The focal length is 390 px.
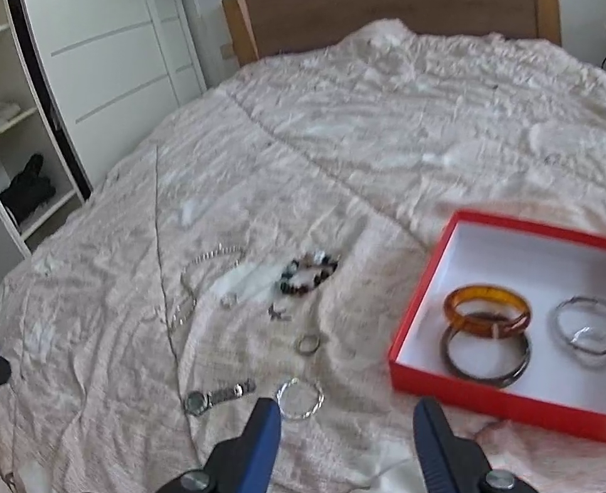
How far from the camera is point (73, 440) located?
31.3cm

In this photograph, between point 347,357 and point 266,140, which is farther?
point 266,140

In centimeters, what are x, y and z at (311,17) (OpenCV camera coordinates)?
(0.8, -110.3, 161.6)

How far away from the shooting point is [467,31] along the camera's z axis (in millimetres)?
1416

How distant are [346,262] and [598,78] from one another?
1110mm

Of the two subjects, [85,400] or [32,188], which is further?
[32,188]

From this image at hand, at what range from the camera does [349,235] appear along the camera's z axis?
44.0 cm

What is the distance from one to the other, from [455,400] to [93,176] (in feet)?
4.817

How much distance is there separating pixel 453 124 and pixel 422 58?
0.615 metres

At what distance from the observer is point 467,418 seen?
0.231 metres

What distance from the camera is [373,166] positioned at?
58.6 cm

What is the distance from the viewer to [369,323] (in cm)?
32.6

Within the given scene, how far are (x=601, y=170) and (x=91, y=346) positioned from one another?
745 millimetres

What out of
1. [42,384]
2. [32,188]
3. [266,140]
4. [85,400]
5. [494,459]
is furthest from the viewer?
[32,188]

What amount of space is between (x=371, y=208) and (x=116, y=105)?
4.529 ft

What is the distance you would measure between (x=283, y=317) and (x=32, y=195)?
1.343 meters

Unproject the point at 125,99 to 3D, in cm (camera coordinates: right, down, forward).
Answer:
(-76.5, -64.6, 144.2)

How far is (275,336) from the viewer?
0.346m

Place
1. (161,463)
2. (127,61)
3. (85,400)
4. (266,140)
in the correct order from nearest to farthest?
(161,463), (85,400), (266,140), (127,61)

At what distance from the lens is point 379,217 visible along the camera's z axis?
1.475ft

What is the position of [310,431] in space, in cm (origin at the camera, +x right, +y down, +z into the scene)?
(0.4, 13.4, 25.8)

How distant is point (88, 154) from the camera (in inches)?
50.56

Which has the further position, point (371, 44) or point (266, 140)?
point (371, 44)
